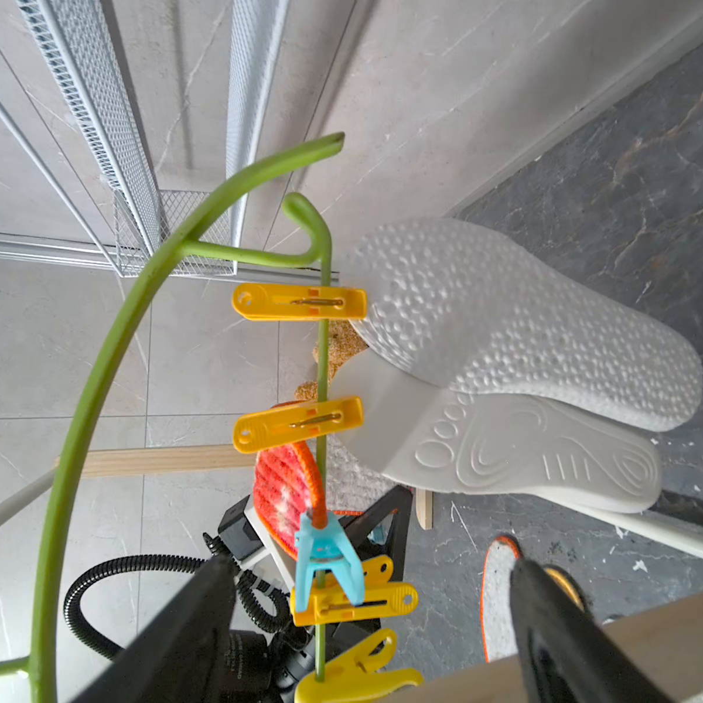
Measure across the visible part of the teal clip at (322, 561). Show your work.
Actual size ≈ 2.7 cm
Edge pixels: (297, 561), (361, 561)
Apparent size = 361 - 297 = 64 px
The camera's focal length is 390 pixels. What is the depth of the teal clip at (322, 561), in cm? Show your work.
Depth = focal length * actual size / apparent size = 390 * 2.7 / 64 = 16.5 cm
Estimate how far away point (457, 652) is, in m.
0.51
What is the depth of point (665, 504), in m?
0.28
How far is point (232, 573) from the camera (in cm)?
9.3
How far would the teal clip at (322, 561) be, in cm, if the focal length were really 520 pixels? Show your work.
Depth = focal length * actual size / apparent size = 520 * 2.7 / 64 = 21.9 cm
